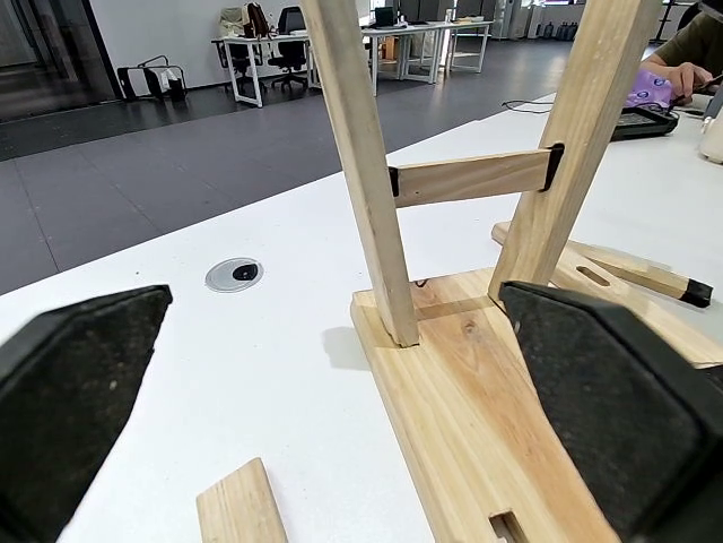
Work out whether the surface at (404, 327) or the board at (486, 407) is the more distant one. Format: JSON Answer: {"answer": "surface at (404, 327)"}
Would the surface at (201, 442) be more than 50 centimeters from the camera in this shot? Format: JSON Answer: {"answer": false}
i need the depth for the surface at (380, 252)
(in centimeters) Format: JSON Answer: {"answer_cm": 21.6}
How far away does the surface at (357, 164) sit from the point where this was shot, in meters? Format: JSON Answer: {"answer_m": 0.183}
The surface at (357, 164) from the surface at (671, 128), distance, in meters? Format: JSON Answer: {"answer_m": 0.903}
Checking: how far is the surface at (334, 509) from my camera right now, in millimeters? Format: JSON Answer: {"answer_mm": 189}
